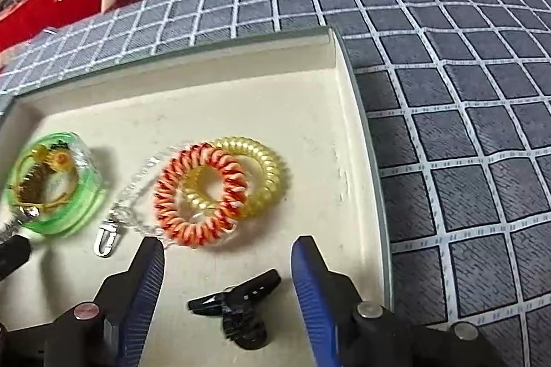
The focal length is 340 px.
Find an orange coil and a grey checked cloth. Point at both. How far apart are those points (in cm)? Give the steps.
Orange coil: at (184, 233), depth ≈ 16.0 cm
Grey checked cloth: at (510, 188), depth ≈ 13.8 cm
Difference across the image ≈ 17.7 cm
Depth difference = 16.0 − 13.8 = 2.2 cm
Total distance = √(difference across the image² + depth difference²) = √(17.7² + 2.2²) = 17.8 cm
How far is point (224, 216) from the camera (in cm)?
15.5
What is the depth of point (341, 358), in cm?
6.4
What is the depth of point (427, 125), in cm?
17.8
